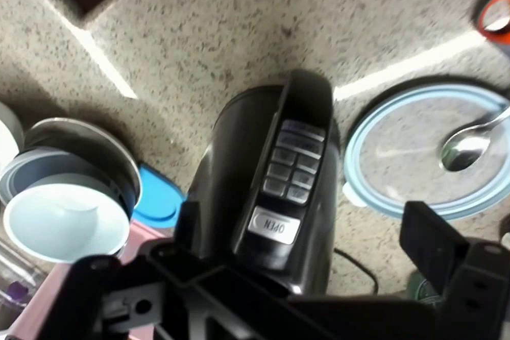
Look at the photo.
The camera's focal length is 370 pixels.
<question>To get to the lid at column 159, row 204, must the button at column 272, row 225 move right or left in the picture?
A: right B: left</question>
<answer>B</answer>
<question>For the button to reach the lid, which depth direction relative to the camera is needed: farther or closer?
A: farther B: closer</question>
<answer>A</answer>
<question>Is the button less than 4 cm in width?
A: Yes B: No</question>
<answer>A</answer>
